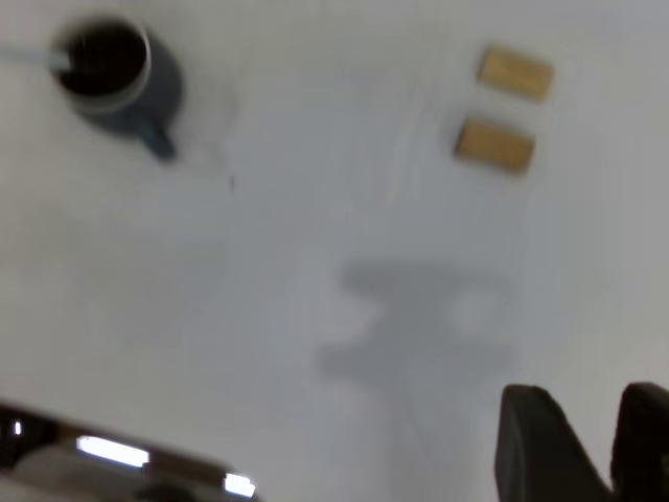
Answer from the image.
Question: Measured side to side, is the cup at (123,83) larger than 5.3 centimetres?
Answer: yep

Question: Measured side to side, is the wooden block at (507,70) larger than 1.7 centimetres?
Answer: yep

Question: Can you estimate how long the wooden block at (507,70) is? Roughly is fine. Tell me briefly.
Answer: It's 6 centimetres long.

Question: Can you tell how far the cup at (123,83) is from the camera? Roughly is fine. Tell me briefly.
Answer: The cup at (123,83) sits about 50 centimetres away.

